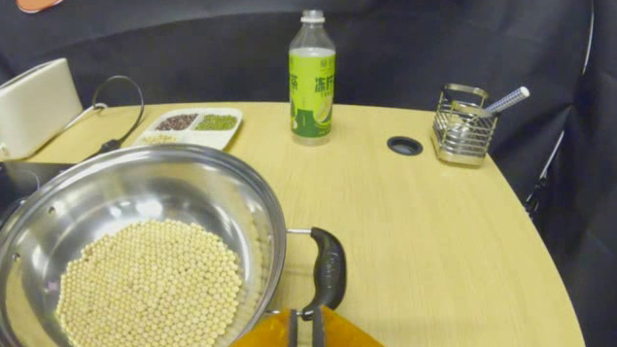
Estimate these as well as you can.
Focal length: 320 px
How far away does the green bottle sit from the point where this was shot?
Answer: The camera is 40 cm from the green bottle.
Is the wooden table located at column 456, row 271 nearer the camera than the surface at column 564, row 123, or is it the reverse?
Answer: I'd say the wooden table located at column 456, row 271.
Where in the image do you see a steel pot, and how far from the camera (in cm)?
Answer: column 136, row 208, 30 cm
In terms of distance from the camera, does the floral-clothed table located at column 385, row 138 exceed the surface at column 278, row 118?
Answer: I don't see any floral-clothed table in this image.
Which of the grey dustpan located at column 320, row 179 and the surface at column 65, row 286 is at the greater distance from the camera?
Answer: This image doesn't seem to have a grey dustpan in it.
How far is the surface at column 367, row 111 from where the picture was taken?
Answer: I'd estimate 58 cm.
